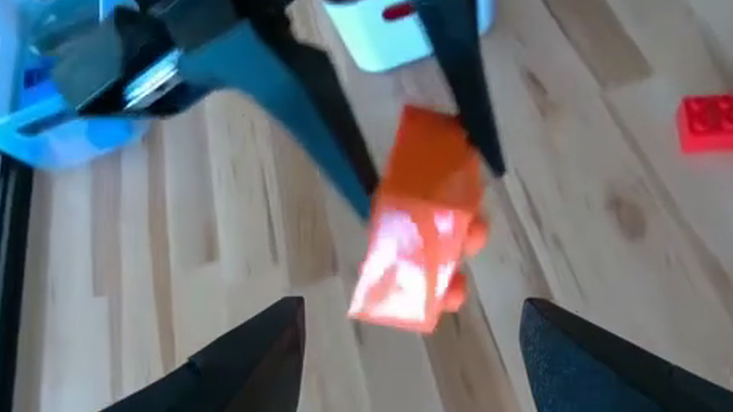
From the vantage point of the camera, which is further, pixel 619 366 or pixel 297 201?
pixel 297 201

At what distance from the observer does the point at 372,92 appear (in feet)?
1.431

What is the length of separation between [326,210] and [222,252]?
3.46 inches

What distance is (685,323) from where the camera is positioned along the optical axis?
0.966ft

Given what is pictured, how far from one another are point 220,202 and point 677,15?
15.05 inches

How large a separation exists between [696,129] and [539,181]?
102 millimetres

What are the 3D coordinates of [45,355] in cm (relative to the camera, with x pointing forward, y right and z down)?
(40.2, -25.1, 11.7)

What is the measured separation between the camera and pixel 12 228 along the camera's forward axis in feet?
1.513

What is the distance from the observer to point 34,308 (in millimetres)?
426

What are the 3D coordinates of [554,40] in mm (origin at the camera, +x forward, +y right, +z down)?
(413, 148, -130)

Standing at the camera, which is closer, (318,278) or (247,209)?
(318,278)

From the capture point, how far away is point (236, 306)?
0.376 meters

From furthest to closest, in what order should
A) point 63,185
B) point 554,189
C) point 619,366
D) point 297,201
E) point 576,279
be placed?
point 63,185 > point 297,201 > point 554,189 > point 576,279 > point 619,366

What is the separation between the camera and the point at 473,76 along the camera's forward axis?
0.476 feet

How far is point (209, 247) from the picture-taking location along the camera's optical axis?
40.7cm

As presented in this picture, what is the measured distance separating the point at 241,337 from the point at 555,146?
0.331 metres

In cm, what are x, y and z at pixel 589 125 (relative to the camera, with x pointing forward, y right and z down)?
(37.0, 15.9, -5.7)

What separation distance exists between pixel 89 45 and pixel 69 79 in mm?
14

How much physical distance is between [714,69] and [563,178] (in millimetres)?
135

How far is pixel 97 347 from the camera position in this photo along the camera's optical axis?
0.393m

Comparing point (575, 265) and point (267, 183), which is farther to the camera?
point (267, 183)

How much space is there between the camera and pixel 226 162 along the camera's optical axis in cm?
44.3

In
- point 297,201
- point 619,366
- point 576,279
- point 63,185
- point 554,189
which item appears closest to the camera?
point 619,366
